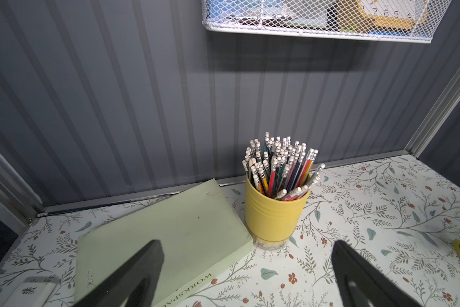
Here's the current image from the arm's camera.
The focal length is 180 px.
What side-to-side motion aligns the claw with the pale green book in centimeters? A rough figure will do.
10 centimetres left
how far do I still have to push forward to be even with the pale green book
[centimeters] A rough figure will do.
19 centimetres
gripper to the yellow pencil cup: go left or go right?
right
